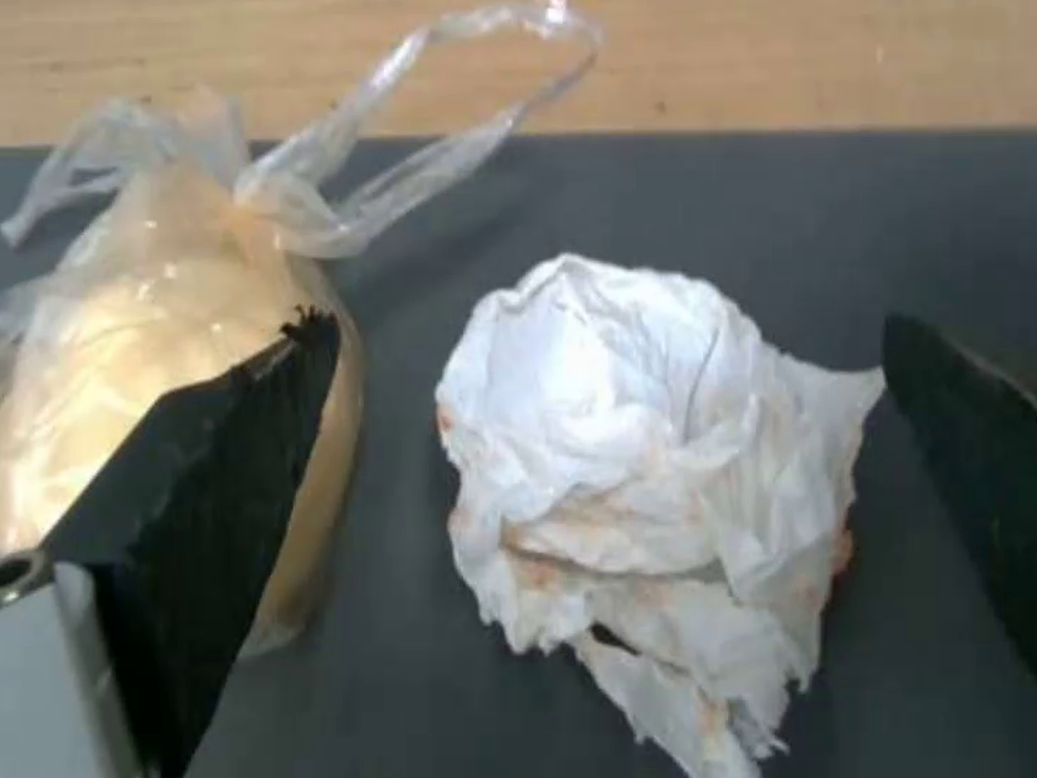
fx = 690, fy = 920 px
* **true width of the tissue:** 8.0 cm.
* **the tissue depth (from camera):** 13.2 cm.
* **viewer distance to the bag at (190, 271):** 14.4 cm.
